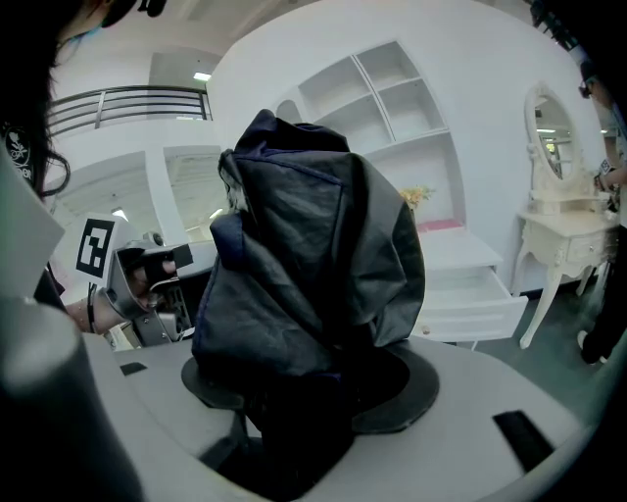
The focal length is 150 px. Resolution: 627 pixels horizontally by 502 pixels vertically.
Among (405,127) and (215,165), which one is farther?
(215,165)

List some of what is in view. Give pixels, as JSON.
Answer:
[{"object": "folded dark navy umbrella", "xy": [308, 275]}, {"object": "drawer", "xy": [460, 300]}]

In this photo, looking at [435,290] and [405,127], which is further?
[405,127]

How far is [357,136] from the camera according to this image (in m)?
0.863

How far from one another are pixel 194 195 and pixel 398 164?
3.034 meters

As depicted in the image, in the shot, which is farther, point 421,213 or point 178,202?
point 178,202

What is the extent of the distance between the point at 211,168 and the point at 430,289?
2.978 metres

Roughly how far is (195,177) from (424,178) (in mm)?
3053

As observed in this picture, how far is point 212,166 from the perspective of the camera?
189.3 centimetres

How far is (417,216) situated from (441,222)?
162 mm

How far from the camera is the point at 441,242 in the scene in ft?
1.886

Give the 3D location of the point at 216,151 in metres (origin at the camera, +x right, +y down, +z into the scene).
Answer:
(-1.336, -1.361, 1.587)

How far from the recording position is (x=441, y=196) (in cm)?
75.6

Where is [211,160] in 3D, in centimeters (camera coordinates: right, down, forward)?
(-151.5, -133.9, 173.1)

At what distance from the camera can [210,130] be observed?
1.376 m

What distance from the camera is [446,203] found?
75.4 cm

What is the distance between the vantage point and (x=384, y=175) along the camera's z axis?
890mm

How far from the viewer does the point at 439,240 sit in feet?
1.950
